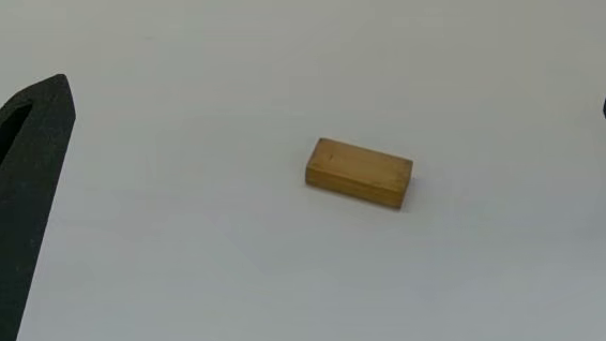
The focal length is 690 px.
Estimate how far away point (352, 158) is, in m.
0.380
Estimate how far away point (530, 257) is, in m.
0.348
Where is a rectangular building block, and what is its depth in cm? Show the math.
Pixel: (354, 171)
Edges: (309, 159), (407, 185)
Apparent span = sqrt((407 - 309)^2 + (185 - 159)^2) = 101 px
True span ≈ 5.5 cm
Depth = focal length * true span / apparent span = 690 * 5.5 / 101 = 37.6 cm
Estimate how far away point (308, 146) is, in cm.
41.3
